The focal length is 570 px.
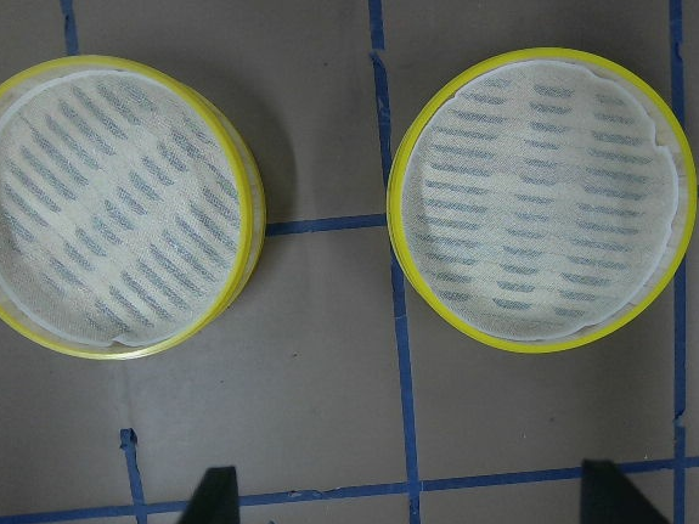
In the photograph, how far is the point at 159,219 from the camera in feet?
1.468

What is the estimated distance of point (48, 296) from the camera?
45.4cm

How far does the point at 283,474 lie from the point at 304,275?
180 millimetres

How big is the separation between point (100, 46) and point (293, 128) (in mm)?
165

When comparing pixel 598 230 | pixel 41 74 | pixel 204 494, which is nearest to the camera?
pixel 204 494

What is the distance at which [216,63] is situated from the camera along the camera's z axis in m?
0.456

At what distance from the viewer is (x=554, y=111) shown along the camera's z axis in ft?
1.409

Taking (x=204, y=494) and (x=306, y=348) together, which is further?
(x=306, y=348)

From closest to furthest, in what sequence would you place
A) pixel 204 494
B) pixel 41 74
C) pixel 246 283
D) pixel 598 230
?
pixel 204 494 < pixel 41 74 < pixel 598 230 < pixel 246 283

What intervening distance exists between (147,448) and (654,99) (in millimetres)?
491

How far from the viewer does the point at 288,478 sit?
19.66 inches

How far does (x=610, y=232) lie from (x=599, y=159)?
58 millimetres

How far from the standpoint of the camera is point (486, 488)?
19.55 inches

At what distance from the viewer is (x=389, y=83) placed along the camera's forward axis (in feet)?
1.497

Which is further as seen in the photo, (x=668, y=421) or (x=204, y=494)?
(x=668, y=421)

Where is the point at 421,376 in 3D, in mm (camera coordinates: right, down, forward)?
(62, 99, 486)

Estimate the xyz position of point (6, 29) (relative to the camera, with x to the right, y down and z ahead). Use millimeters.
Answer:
(-272, -184, 456)

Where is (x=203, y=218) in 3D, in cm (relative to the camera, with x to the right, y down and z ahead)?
(-11.4, -3.4, 44.6)

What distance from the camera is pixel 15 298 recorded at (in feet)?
1.464

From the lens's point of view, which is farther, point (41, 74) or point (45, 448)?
point (45, 448)

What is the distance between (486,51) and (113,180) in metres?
0.310

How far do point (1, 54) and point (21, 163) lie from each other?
0.095 m

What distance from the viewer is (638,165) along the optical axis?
1.423 ft
